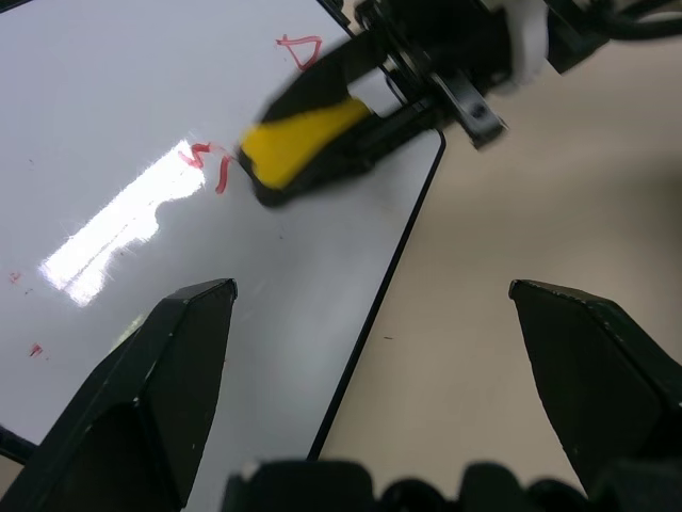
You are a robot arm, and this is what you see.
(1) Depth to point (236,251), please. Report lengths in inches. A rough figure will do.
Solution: 7 in
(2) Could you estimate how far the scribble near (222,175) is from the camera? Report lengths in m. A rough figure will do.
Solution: 0.19 m
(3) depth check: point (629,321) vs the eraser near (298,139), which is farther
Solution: the eraser near (298,139)
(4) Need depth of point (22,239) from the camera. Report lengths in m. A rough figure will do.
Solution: 0.14 m
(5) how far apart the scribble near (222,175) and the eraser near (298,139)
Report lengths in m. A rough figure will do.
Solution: 0.04 m
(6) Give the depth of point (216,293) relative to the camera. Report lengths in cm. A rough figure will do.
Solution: 9 cm
